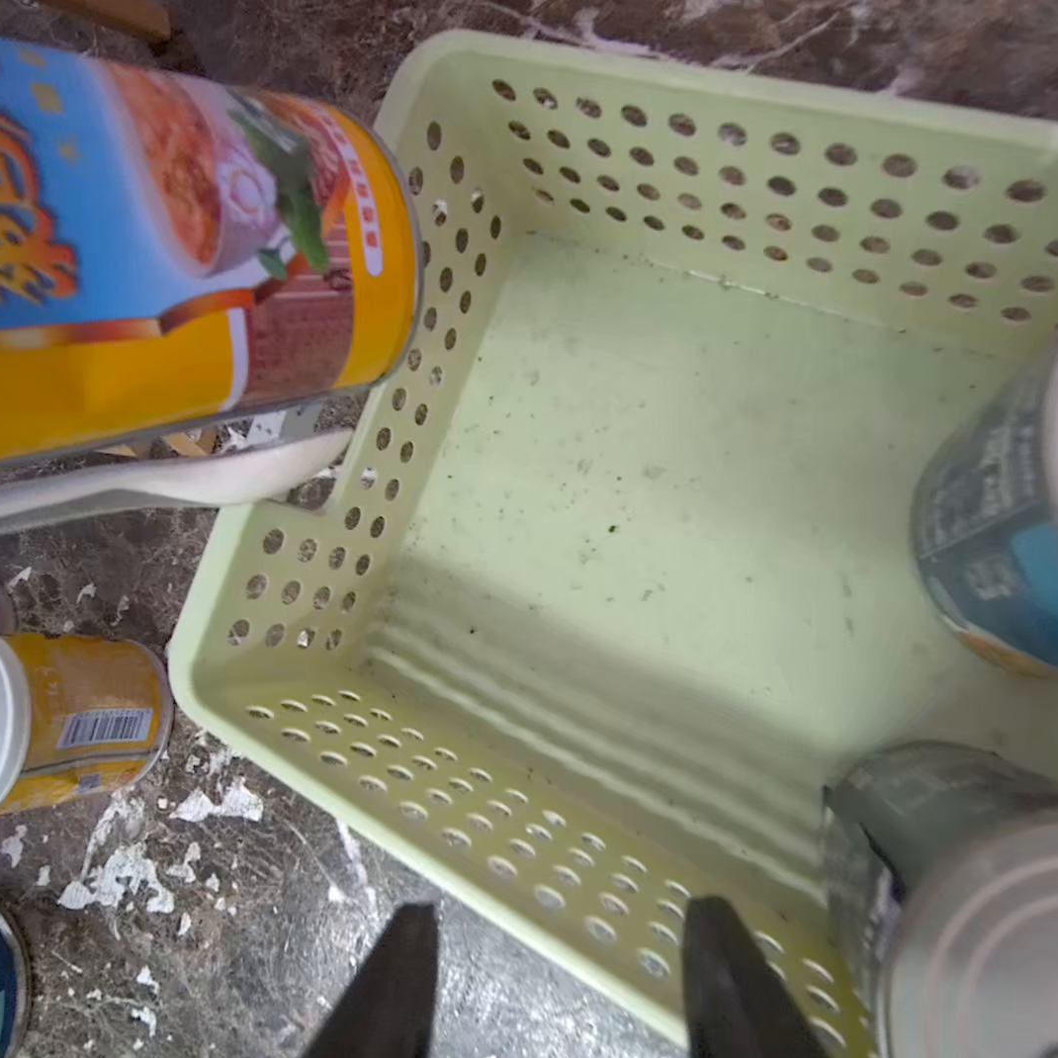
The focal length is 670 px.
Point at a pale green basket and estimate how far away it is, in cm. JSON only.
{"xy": [593, 625], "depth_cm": 25.1}
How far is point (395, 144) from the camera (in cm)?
20.2
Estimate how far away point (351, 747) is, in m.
0.215
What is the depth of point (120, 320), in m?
0.108
